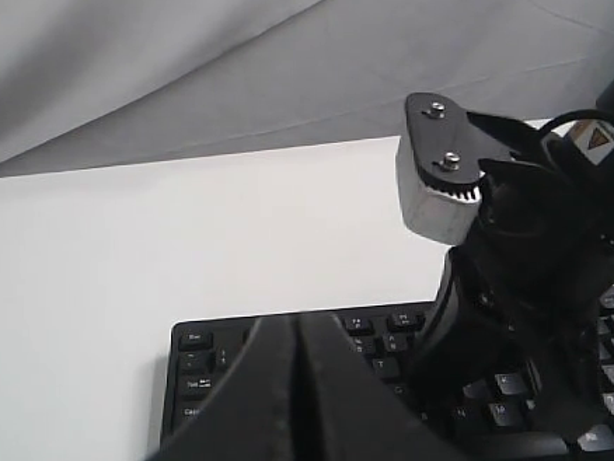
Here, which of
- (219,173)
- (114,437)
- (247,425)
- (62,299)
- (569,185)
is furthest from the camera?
(219,173)

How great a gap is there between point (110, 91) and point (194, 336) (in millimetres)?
626

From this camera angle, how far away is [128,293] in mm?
466

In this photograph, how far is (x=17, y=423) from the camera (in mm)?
372

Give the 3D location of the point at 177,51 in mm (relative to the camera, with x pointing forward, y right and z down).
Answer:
(911, -173, -240)

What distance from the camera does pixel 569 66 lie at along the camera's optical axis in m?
1.12

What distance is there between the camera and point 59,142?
95.0 centimetres

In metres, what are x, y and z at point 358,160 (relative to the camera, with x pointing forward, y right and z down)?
(0.622, 0.046, -0.063)

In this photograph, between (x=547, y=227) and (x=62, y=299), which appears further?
(x=62, y=299)

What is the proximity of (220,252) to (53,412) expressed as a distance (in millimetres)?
169

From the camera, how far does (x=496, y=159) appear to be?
0.869 ft

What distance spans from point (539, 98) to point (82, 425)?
992mm

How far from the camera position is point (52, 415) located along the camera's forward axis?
376 mm

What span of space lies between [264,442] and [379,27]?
0.97 metres

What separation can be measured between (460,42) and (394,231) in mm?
611

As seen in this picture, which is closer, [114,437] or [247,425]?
[247,425]

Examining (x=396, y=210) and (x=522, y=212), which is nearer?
(x=522, y=212)

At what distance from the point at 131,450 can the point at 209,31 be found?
26.19 inches

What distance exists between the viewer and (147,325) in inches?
17.28

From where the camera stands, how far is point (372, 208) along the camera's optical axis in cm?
55.7

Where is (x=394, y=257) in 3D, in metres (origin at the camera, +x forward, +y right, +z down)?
(0.500, 0.063, 0.019)

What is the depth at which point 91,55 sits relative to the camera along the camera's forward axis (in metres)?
0.88

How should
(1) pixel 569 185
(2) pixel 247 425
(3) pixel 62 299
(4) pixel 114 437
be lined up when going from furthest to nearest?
(3) pixel 62 299 > (4) pixel 114 437 > (1) pixel 569 185 > (2) pixel 247 425
